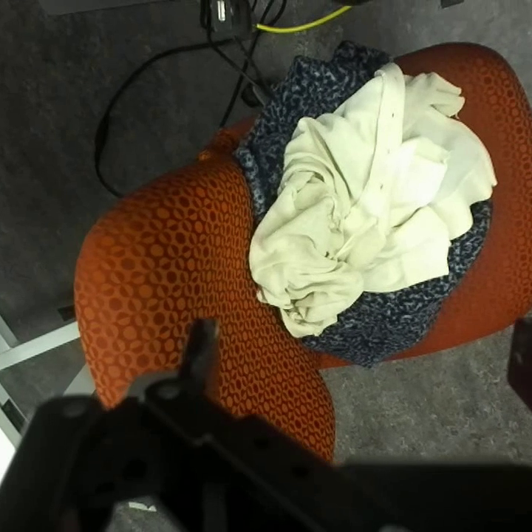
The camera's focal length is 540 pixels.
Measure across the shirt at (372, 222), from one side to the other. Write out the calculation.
Actual size ~ 27.7 cm
Edge pixels: (321, 114), (404, 289)
Apparent size = sqrt((404 - 321)**2 + (289 - 114)**2) = 194 px
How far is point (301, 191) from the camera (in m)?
0.68
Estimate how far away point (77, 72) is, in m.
1.38
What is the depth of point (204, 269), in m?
0.58
